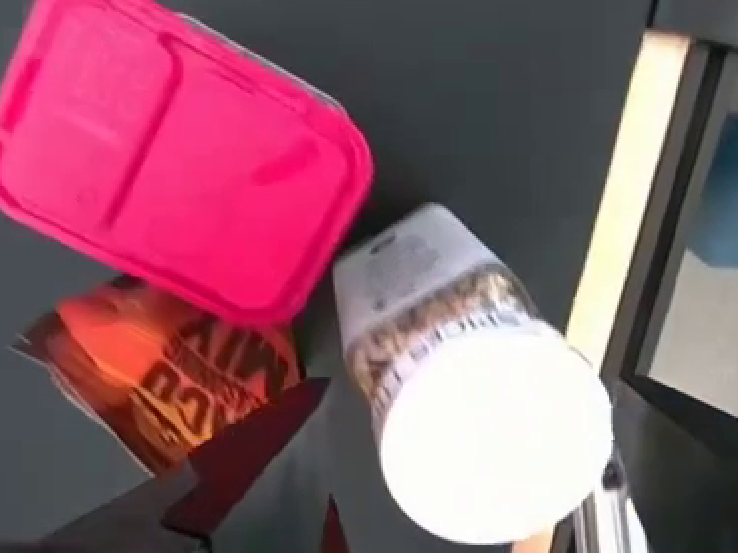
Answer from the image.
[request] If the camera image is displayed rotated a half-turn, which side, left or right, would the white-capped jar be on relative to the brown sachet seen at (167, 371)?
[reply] left
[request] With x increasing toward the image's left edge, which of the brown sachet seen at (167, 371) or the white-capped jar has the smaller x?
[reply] the white-capped jar
